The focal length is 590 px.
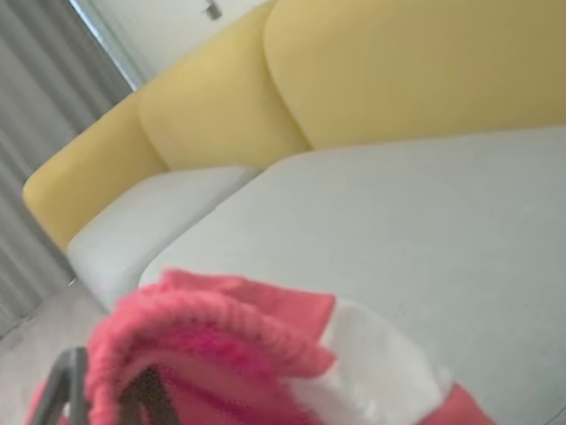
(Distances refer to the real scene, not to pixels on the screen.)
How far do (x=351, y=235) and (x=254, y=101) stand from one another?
0.84 metres

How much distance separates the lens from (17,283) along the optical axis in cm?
322.3

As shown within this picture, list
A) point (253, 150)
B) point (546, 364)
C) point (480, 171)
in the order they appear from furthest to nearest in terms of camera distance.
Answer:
point (253, 150), point (480, 171), point (546, 364)

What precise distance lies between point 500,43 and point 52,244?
286.4 centimetres

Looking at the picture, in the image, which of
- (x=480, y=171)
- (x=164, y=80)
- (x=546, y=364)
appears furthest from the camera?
(x=164, y=80)

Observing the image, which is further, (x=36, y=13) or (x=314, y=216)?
(x=36, y=13)

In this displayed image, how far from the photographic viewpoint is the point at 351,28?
1.25 meters

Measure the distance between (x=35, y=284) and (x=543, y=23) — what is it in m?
3.00

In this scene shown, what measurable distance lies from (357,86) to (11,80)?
8.392 ft

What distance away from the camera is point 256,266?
3.376ft

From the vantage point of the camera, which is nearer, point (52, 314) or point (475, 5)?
point (475, 5)

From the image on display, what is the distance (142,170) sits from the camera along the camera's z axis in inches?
104.88

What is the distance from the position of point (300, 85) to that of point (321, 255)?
0.67 m

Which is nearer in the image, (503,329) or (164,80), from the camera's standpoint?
(503,329)

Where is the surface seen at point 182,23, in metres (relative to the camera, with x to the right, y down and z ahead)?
(-0.409, -0.761, 2.504)

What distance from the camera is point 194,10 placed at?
235.1 cm

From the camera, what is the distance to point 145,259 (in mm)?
1543

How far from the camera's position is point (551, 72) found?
0.96 metres

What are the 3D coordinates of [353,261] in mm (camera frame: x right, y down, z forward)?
(92, 69, 858)

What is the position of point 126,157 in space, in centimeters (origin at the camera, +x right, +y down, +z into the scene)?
(-68.8, -26.0, 263.8)

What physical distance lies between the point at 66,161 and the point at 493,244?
7.329 feet

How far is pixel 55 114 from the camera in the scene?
10.933ft

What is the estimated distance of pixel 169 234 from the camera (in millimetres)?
1592
